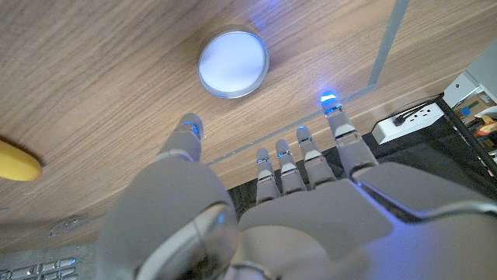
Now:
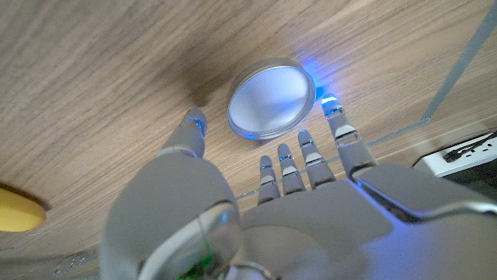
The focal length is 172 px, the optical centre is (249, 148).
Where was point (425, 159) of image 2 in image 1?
[379, 124]
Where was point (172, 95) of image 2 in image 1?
[150, 55]
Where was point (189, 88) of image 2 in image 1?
[164, 49]
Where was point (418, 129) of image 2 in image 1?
[367, 95]
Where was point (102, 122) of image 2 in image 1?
[91, 78]
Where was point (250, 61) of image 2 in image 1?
[213, 26]
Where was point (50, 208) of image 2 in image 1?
[44, 164]
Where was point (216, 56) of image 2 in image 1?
[184, 21]
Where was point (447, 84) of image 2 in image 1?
[382, 53]
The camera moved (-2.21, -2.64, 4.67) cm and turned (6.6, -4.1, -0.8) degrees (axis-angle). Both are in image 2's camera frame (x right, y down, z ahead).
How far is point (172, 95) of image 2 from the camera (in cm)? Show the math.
Same point in image 1: (150, 55)
Lens distortion: small, but non-square pixels can throw off triangulation
Estimated depth: about 14.3 cm
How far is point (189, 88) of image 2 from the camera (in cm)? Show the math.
Same point in image 1: (164, 49)
Lens distortion: small, but non-square pixels can throw off triangulation
Estimated depth: about 14.1 cm
